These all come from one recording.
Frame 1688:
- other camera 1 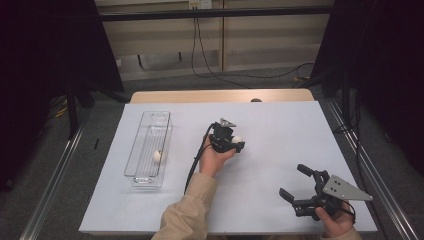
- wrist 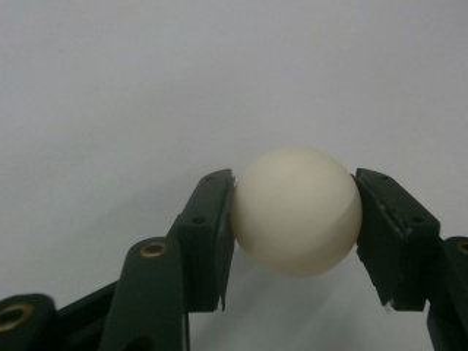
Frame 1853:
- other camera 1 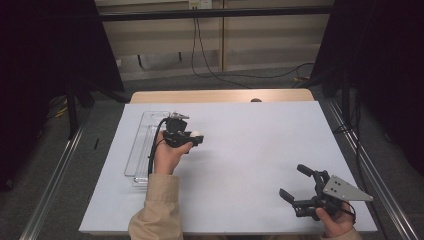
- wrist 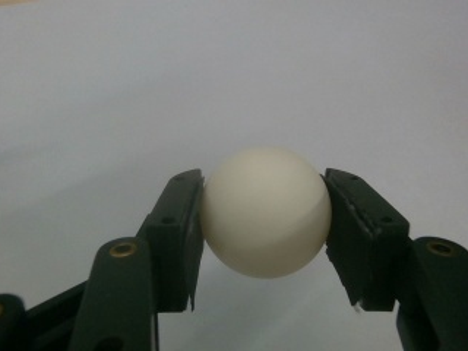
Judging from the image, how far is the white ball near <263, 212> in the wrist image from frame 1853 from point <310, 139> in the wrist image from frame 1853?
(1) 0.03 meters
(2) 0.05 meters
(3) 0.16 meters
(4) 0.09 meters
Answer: 3
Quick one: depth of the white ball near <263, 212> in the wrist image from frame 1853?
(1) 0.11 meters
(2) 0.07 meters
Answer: 2
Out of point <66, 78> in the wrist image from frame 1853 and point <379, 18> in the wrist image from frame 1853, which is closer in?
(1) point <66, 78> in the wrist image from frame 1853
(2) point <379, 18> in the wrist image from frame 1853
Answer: 1
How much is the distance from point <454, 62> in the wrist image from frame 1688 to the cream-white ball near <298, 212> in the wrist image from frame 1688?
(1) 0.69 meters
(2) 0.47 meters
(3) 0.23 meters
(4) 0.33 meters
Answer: 3
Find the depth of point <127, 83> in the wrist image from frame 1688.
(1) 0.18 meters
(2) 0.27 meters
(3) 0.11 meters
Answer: 1
